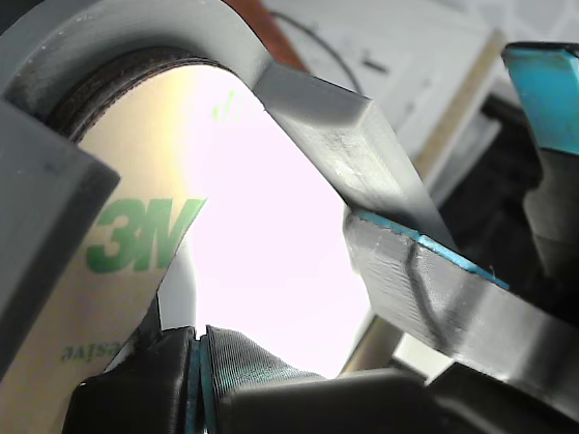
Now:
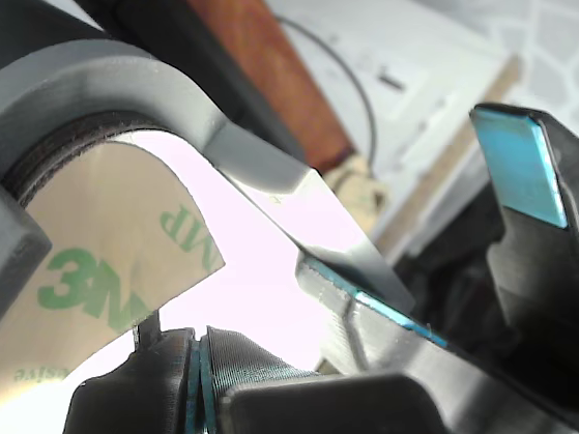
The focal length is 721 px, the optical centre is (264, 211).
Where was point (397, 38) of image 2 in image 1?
[377, 22]
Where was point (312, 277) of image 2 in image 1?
[364, 228]
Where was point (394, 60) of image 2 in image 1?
[375, 44]
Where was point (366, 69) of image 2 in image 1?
[349, 55]
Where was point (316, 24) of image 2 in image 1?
[296, 14]
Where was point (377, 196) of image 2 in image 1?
hidden
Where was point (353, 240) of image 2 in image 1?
[408, 182]
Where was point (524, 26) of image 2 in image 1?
[503, 1]
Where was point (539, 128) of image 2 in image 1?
[576, 60]
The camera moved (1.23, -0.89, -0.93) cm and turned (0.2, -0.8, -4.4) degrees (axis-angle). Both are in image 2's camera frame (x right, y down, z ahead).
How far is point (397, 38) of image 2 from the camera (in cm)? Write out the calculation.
In image 1: (377, 22)
Lens distortion: too large to triangulate
Depth ≈ 188.1 cm
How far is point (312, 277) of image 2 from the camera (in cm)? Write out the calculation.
In image 1: (364, 228)
Lens distortion: small
Corrected for the turn = (364, 228) rotated by (-0.2, 0.8, 4.4) degrees = (373, 239)
Shift in x = 373 - 312 = 61 px
Pixels from centre = 373 - 264 = 109 px
Depth = (focal length × move right - pixels from centre × move ahead) / shift = (721 × 1.23 - 109 × (-0.93)) / 61 = (886.83 - (-101.37)) / 61 = 988.2 / 61 = 16.2 cm
